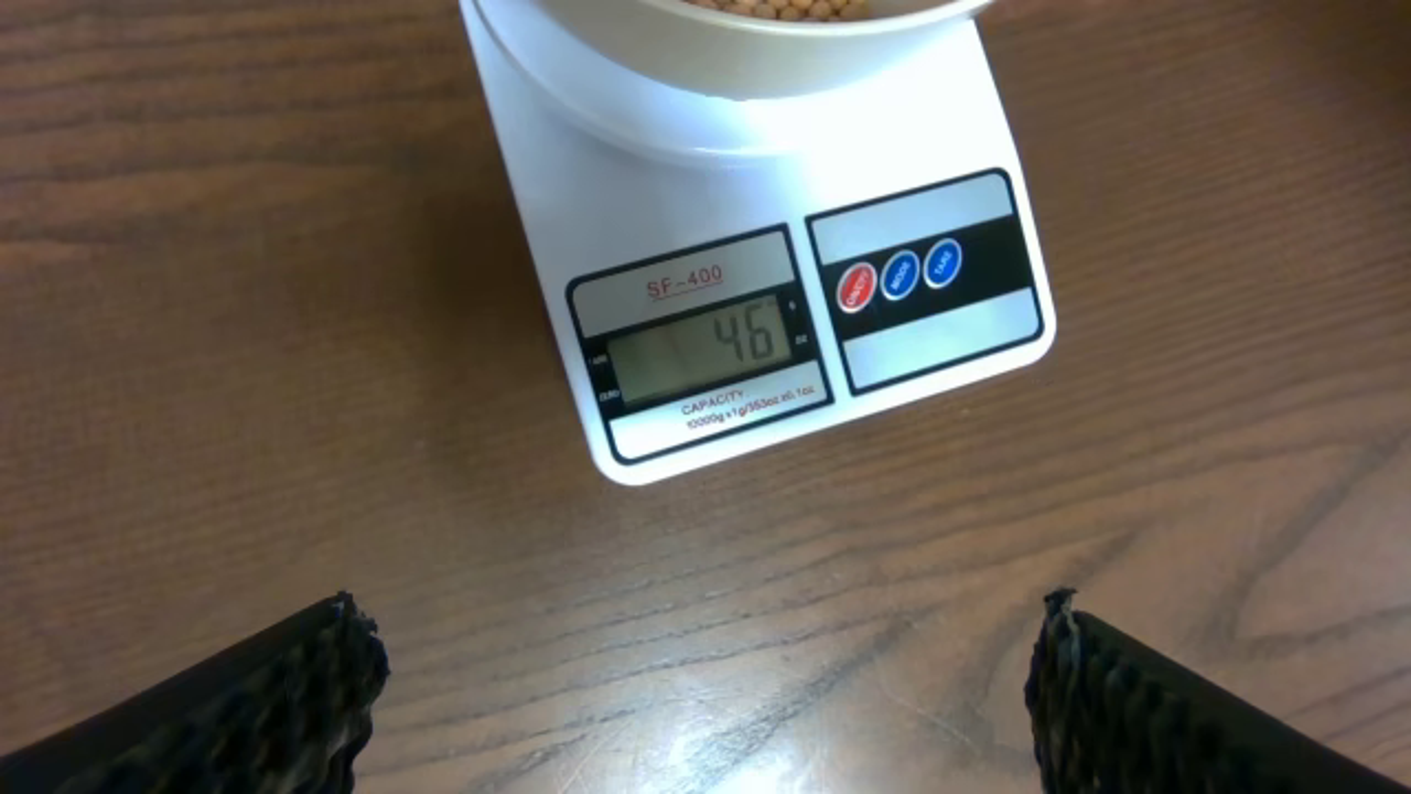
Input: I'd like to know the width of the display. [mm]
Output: 19
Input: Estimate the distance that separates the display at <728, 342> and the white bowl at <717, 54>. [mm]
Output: 86
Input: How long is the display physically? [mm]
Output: 51
